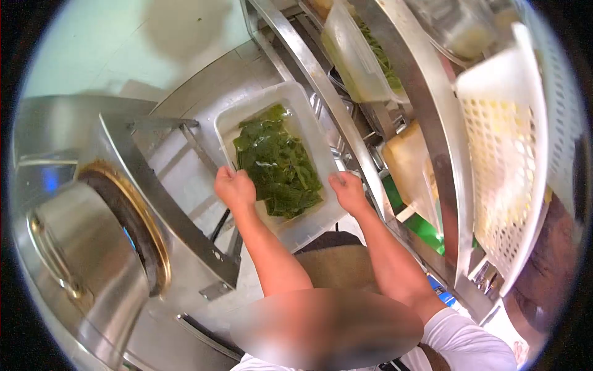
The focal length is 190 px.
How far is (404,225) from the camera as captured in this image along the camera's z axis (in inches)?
20.06

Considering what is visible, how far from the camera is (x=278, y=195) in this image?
0.57 meters

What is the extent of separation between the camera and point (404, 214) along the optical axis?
507 millimetres

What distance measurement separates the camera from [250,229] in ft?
1.09

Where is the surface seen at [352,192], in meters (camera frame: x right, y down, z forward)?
(0.122, 0.026, 0.413)

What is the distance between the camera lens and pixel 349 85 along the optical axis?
384 mm

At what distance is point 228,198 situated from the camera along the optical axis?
348 millimetres

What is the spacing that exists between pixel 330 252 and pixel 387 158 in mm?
310

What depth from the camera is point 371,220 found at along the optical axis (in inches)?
14.69

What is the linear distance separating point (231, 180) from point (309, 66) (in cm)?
30.8

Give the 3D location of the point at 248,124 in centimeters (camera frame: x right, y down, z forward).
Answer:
(-13.7, -15.6, 50.3)

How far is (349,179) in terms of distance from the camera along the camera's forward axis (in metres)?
0.42

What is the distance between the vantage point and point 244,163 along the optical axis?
53.3 cm

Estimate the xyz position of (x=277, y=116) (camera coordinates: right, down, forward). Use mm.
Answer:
(-57, -178, 510)
